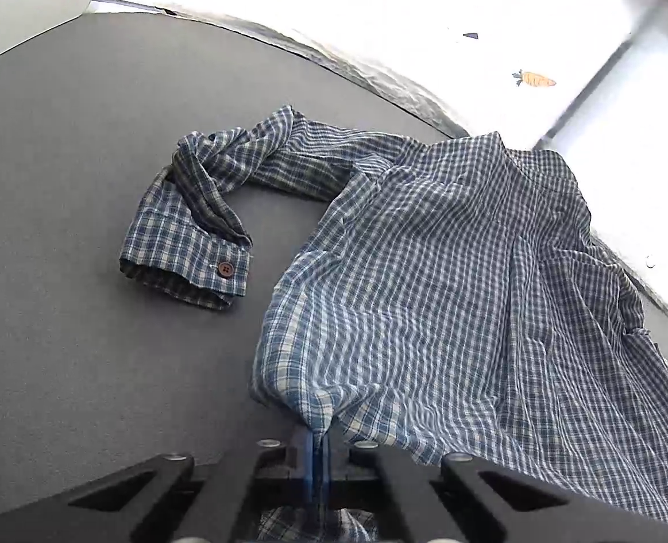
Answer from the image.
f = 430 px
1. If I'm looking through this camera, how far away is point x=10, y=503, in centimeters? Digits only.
15.4
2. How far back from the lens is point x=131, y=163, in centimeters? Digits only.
33.7
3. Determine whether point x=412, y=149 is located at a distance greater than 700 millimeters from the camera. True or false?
false
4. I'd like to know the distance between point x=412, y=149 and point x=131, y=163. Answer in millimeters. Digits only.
331
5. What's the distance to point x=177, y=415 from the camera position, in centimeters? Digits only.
22.9
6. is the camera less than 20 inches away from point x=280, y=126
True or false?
true
